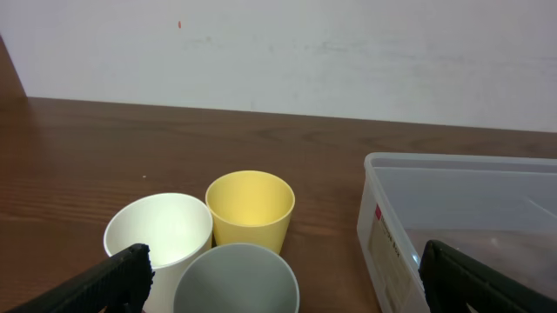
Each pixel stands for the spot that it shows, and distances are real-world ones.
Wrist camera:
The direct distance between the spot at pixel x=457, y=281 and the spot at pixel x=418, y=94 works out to 58.2 cm.
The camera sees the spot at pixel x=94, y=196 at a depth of 35.6 cm.
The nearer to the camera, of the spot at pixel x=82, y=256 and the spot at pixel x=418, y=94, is the spot at pixel x=82, y=256.
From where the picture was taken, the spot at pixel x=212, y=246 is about 24.8 cm away.
